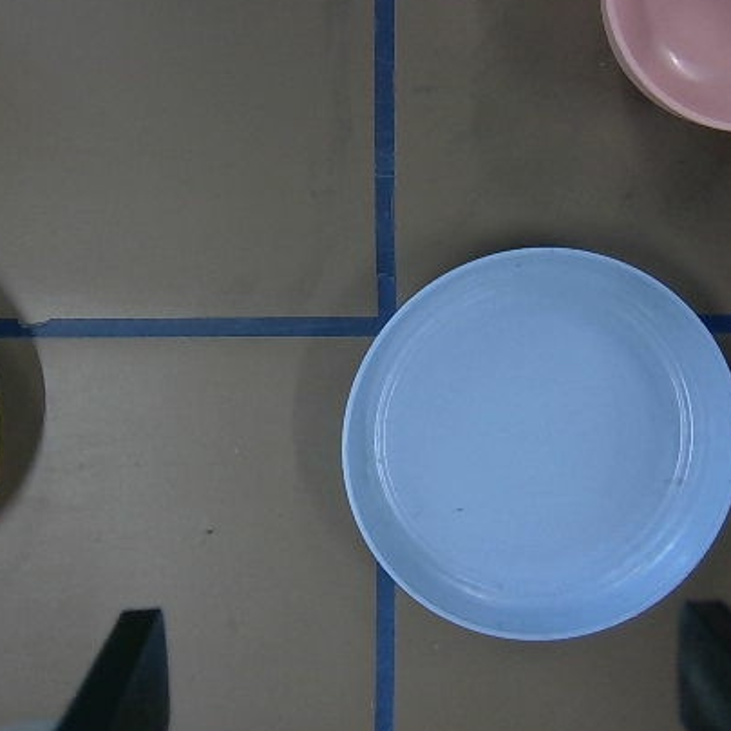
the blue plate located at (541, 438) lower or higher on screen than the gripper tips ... higher
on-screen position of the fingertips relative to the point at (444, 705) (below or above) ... above
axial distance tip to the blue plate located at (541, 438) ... 28 cm
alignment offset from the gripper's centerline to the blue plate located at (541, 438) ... 9 cm to the right, 3 cm down
